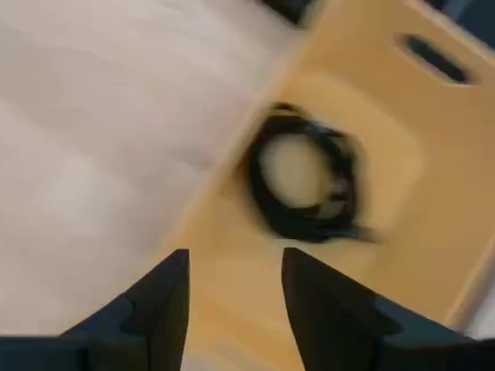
* **wrist-cam gripper alignment to the yellow plastic bin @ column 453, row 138 (centimetres):** 14.6 to the right / 1.5 up
* **sensor-to-yellow plastic bin distance (centimetres):** 21.8
